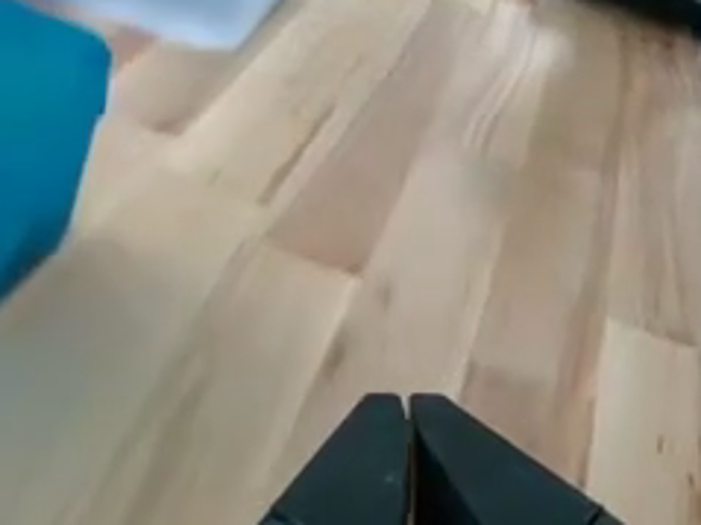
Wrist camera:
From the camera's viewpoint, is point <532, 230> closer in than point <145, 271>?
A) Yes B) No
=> B
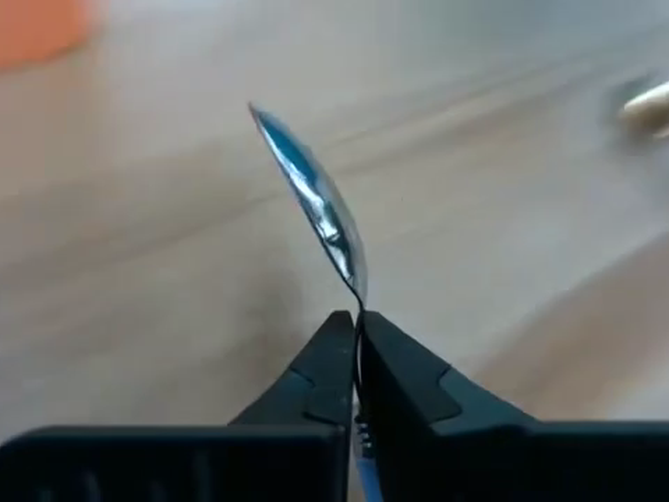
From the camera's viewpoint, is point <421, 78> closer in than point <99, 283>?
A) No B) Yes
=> A
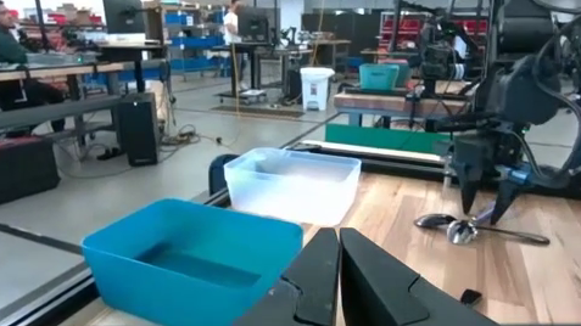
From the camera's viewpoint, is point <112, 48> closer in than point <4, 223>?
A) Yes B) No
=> B
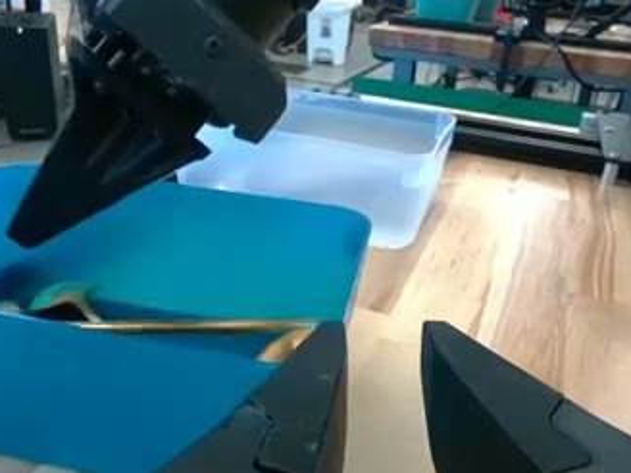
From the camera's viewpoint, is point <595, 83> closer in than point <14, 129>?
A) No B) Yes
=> B
